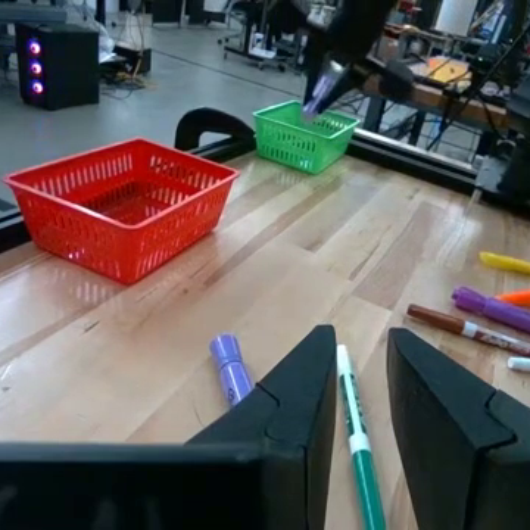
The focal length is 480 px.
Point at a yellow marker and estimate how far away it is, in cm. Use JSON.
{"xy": [502, 262], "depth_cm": 52.3}
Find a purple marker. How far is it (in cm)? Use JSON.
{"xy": [524, 321], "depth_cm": 41.5}
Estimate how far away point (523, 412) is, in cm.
6.8
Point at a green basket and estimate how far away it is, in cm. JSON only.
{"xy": [305, 146], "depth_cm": 63.6}
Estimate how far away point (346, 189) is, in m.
0.64
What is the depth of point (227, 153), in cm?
63.8
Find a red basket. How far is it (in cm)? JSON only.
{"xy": [122, 203], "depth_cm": 44.6}
